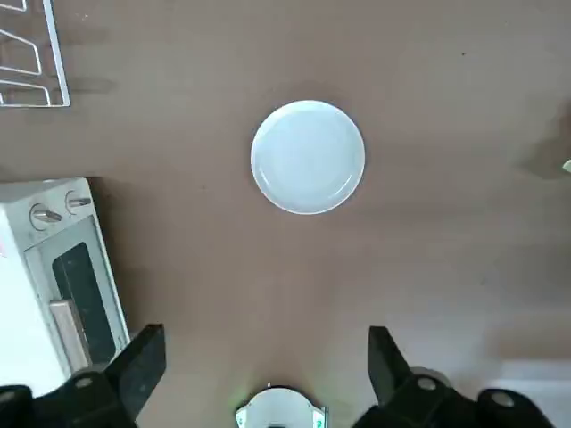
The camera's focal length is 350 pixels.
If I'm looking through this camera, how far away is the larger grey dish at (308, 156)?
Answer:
0.570 m
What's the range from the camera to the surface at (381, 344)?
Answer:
0.121 m
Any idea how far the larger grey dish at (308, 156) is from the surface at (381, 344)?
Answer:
0.472 m
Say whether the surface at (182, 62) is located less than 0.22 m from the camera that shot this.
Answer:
no
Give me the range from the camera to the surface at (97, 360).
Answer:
0.561 m
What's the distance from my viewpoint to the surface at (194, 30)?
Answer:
0.526 m
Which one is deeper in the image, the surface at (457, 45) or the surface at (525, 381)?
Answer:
the surface at (525, 381)
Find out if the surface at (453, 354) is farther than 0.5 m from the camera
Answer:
yes
